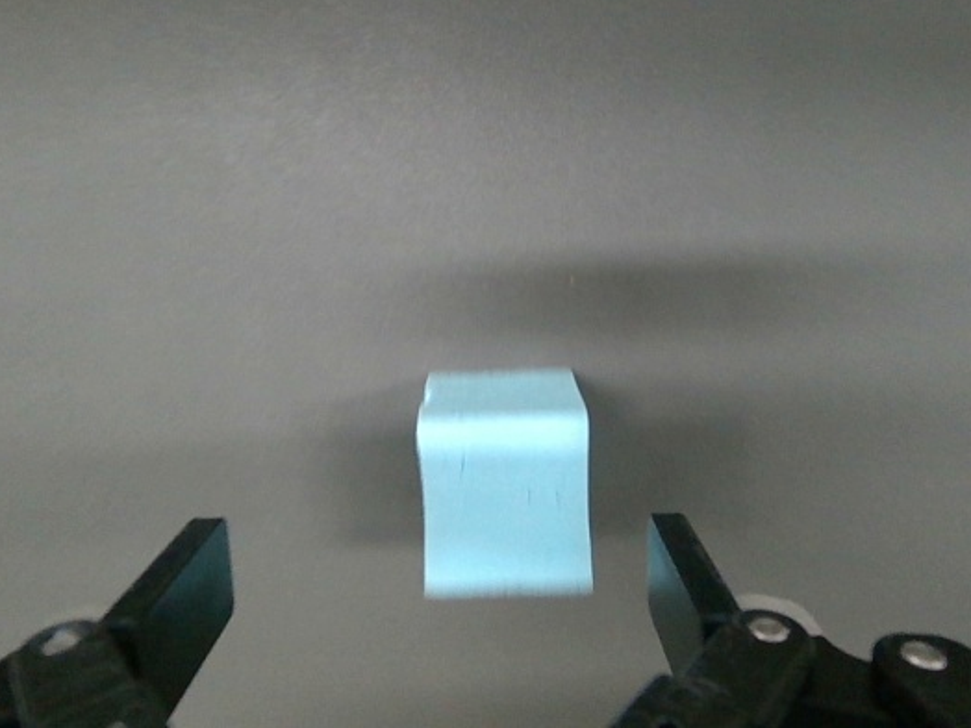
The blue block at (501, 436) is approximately 5 cm in width.
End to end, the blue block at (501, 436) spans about 8 cm.
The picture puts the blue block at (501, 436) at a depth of 23 cm.
